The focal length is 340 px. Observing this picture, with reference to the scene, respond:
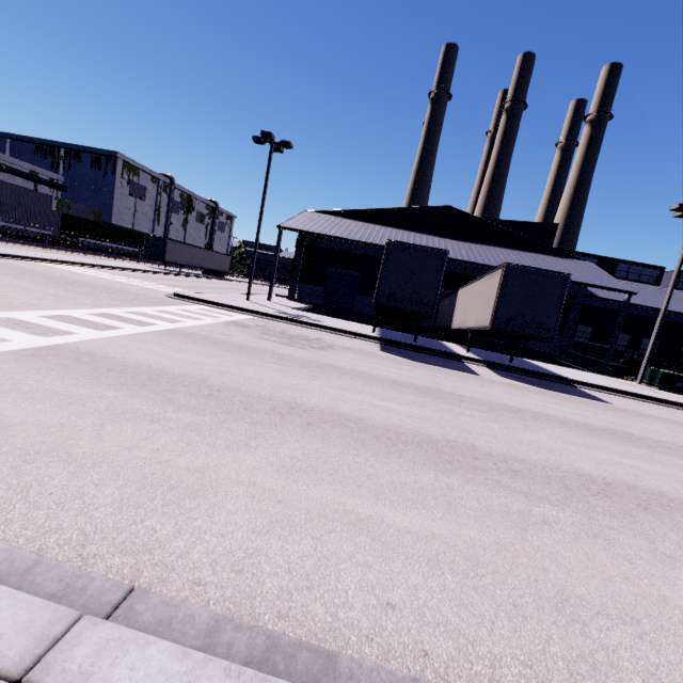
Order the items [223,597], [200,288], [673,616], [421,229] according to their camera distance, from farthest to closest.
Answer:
[421,229] → [200,288] → [673,616] → [223,597]

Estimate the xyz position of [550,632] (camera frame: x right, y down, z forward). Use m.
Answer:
(1.56, 2.18, 2.56)

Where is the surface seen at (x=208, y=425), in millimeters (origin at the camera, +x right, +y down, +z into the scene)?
(-1836, 1158, 4719)

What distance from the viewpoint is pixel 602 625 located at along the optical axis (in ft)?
8.91

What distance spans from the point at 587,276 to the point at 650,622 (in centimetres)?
2617

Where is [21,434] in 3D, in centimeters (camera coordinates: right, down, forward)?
(-342, 100, 365)

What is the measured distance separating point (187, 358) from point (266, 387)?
226 cm

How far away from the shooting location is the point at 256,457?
415 cm

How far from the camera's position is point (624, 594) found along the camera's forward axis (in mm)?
3104

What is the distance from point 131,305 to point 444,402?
1184cm

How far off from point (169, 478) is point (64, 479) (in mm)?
864

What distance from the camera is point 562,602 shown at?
2871mm

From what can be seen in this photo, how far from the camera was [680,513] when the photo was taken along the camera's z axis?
4949mm

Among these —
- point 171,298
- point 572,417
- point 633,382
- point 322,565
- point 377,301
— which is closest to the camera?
point 322,565

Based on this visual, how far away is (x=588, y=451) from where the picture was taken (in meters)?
6.86

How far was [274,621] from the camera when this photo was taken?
222cm

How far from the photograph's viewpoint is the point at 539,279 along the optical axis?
14008mm

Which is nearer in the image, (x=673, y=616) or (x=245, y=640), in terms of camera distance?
(x=245, y=640)

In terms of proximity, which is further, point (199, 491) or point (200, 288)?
point (200, 288)

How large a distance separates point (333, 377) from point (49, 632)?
7.06m

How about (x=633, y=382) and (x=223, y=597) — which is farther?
(x=633, y=382)

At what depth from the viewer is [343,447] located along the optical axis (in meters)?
4.87

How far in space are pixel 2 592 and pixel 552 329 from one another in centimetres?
1617
